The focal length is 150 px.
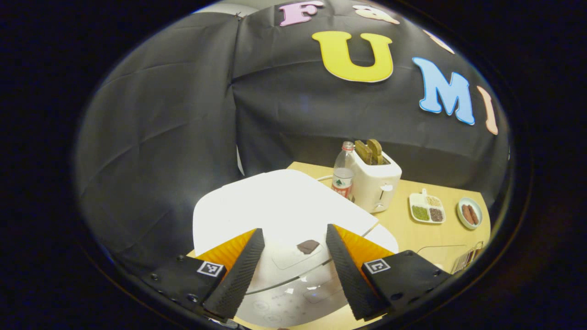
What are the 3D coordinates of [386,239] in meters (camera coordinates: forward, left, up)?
(0.143, -0.124, -0.111)

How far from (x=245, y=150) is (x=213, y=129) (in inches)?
10.83

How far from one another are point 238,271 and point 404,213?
0.533 metres

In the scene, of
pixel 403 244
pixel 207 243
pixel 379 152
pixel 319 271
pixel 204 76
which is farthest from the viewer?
pixel 204 76

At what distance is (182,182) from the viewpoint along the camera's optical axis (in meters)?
0.585

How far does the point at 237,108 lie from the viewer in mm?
784

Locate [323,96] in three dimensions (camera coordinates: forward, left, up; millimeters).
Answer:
(554, -131, 344)

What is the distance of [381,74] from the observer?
15.27 inches

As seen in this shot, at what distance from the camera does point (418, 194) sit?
434mm

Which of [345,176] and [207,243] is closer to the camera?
[207,243]

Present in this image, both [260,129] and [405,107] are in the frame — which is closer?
[405,107]

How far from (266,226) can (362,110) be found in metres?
0.580

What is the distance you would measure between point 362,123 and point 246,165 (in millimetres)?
781

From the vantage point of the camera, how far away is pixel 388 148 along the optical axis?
53.6 centimetres

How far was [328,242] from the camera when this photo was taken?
13.8 centimetres

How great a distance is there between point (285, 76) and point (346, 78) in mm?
285

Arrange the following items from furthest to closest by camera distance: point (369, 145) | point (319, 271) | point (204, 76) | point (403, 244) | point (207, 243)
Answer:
point (204, 76) → point (369, 145) → point (403, 244) → point (207, 243) → point (319, 271)

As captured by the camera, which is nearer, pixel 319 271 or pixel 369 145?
pixel 319 271

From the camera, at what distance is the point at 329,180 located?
62.9cm

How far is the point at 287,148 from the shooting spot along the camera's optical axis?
0.772 metres

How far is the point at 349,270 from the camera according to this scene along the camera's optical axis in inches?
2.78

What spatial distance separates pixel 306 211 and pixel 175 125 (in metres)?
0.710

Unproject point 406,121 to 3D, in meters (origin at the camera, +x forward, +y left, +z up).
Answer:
(0.439, -0.458, 0.209)
